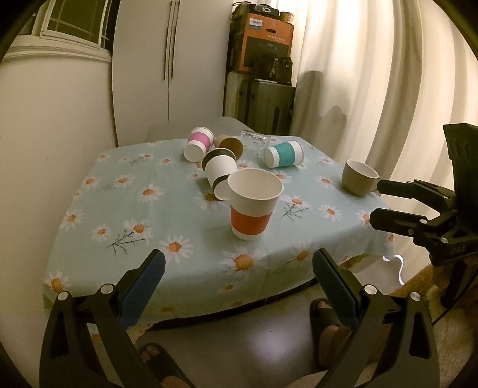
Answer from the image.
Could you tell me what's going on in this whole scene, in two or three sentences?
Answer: Several cups, most with coloured bands, are scattered on a table covered with a pale, daisy-patterned cloth. A tall pale cabinet and some stacked items stand behind it, with light curtains on the right. Black gripper parts reach in from the edges of the picture, and someone's sandalled feet show near the bottom.
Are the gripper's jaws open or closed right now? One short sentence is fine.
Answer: The gripper is open.
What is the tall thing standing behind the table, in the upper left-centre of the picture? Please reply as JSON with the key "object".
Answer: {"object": "pale cabinet with long vertical handles"}
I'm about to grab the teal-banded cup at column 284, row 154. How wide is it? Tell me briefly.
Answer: My estimate is 6 centimetres.
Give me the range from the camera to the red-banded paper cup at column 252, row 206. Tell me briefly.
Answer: Depth: 22 centimetres.
